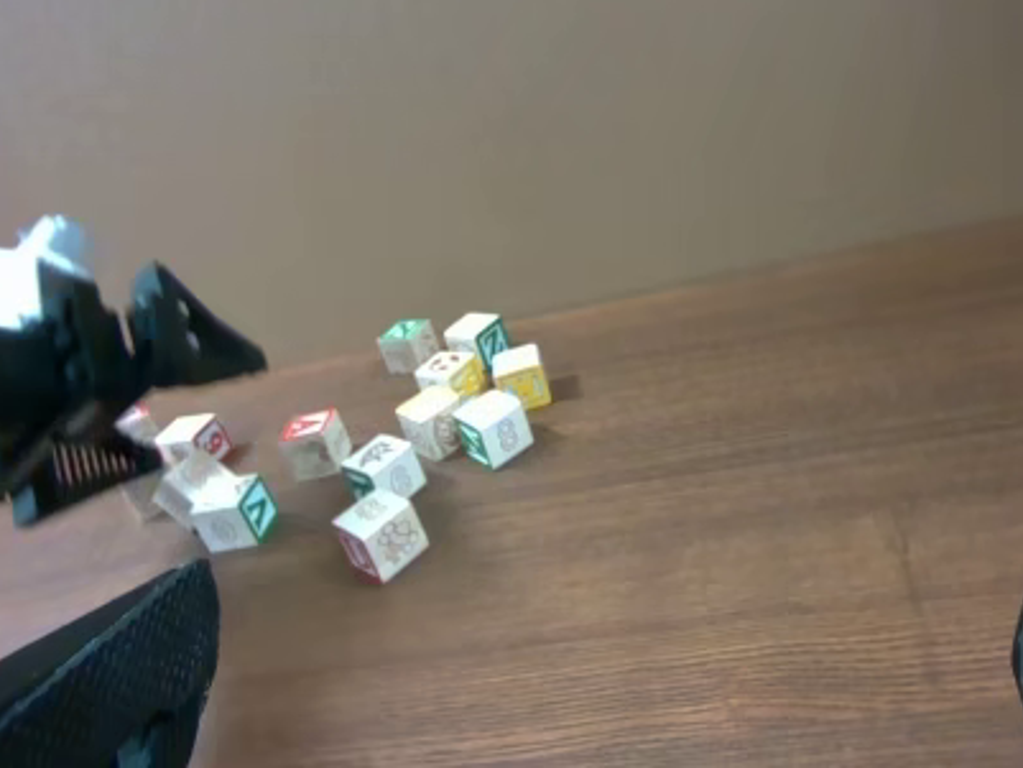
Determine the physical width of the ringed cube at (315, 445). Measure in millimetres.
41 mm

Edge to edge, how wide is the pale wooden figure-eight cube at (491, 419), in millimetres?
39 mm

How far off is the pale wooden figure-eight cube at (491, 419) from whoever took this picture, in millimetres?
460 mm

